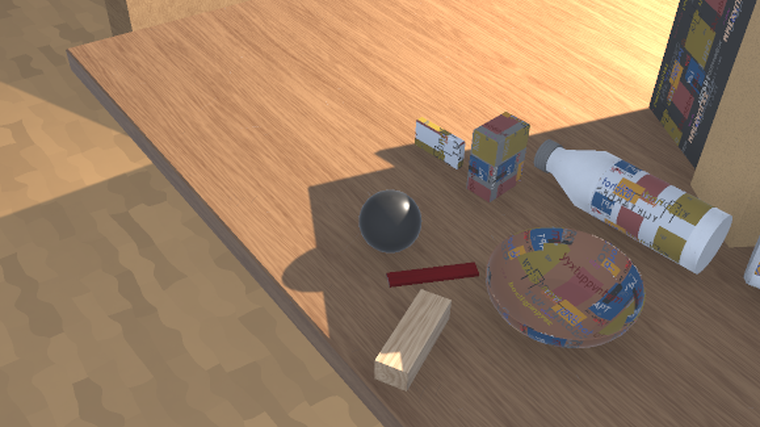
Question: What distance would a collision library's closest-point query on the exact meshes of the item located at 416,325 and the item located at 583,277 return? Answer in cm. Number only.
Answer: 2.9

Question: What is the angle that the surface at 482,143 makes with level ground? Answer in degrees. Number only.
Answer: 89

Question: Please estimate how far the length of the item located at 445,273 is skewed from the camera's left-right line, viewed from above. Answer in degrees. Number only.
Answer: 11

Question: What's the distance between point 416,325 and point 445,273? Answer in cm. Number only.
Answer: 8.1

